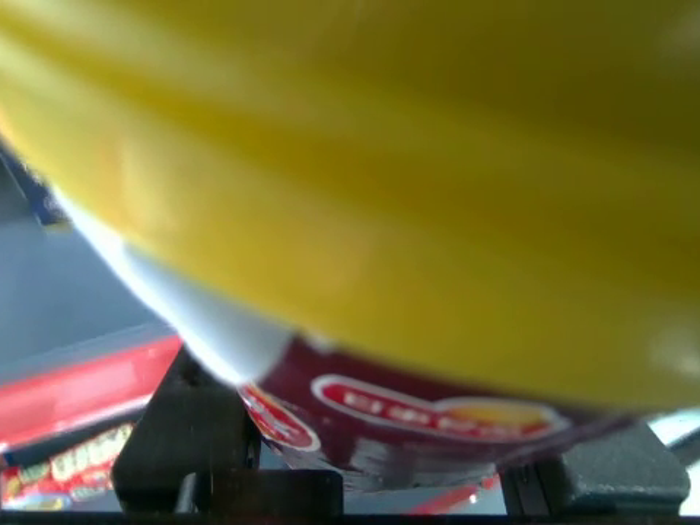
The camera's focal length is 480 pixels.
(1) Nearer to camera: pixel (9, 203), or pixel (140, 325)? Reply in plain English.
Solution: That would be pixel (140, 325).
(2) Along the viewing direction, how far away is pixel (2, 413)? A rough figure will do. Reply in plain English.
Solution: About 0.27m from the camera.
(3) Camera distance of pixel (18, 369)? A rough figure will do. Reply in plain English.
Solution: Somewhere near 0.27m.
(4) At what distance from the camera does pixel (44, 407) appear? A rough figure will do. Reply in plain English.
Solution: Looks like 0.27m.
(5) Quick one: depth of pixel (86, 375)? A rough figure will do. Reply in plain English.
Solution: Looks like 0.28m.
